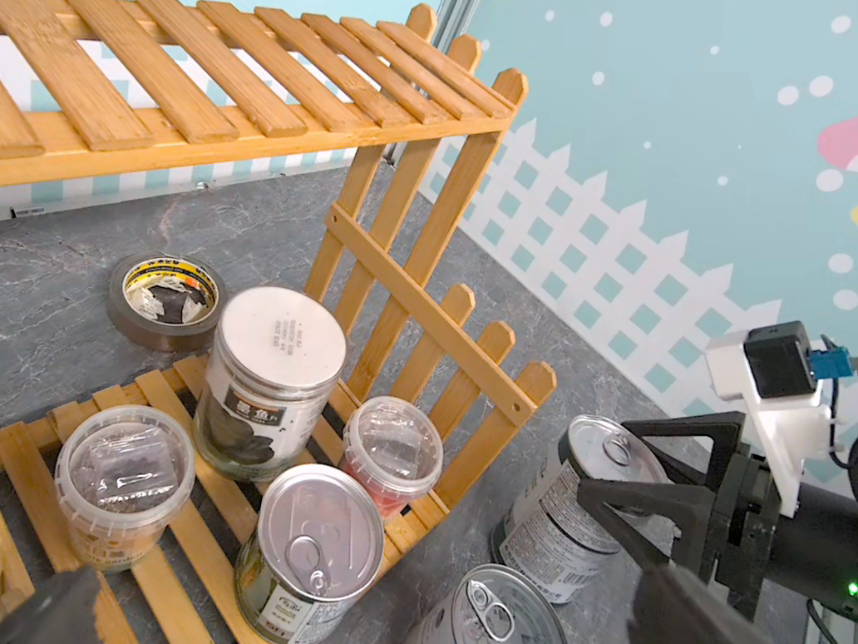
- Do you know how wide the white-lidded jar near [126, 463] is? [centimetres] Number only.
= 6.7
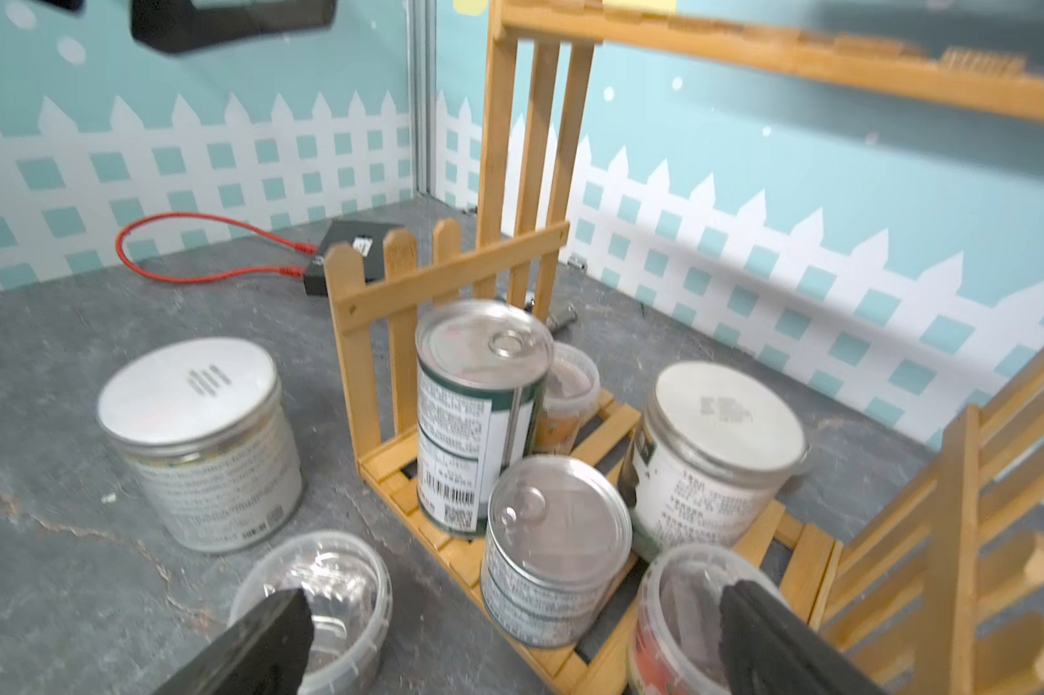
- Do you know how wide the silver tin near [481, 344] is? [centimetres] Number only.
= 6.5
